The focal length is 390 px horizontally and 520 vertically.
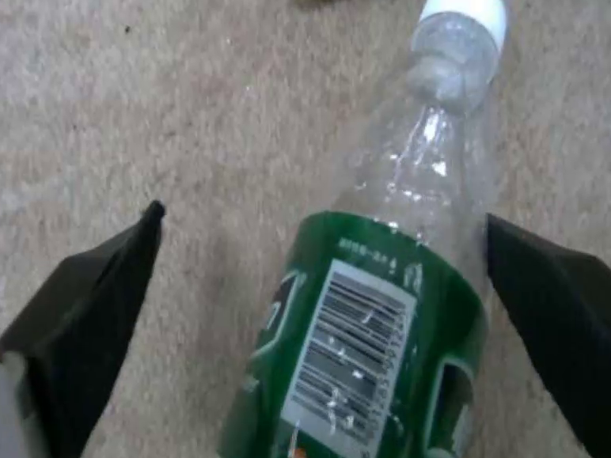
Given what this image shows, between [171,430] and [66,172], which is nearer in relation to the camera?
[171,430]

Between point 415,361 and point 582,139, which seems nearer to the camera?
point 415,361

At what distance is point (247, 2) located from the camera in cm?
17.3

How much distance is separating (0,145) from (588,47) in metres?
0.246

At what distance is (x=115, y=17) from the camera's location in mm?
171

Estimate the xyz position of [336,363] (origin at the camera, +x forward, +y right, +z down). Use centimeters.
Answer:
(9.2, 0.7, 2.4)

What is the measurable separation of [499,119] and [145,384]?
15.1 centimetres

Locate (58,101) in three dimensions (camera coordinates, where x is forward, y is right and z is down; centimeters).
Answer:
(15.9, -10.4, -4.0)

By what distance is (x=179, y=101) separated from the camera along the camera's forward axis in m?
0.159

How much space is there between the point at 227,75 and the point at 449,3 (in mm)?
88

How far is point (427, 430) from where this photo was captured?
0.088m

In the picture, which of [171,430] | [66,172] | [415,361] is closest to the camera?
[415,361]

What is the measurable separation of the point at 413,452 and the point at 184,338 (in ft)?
0.270

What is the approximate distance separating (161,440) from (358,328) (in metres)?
0.076

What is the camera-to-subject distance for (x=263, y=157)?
0.152 metres

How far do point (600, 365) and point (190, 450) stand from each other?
0.113m

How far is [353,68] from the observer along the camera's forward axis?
0.535 feet

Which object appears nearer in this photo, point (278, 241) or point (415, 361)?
point (415, 361)

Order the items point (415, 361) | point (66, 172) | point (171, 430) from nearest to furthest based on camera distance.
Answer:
point (415, 361) < point (171, 430) < point (66, 172)

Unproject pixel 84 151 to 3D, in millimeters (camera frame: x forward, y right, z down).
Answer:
(153, -89, -23)

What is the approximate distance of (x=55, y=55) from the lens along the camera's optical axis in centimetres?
16.5

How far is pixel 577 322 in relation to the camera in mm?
85

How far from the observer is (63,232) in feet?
0.470
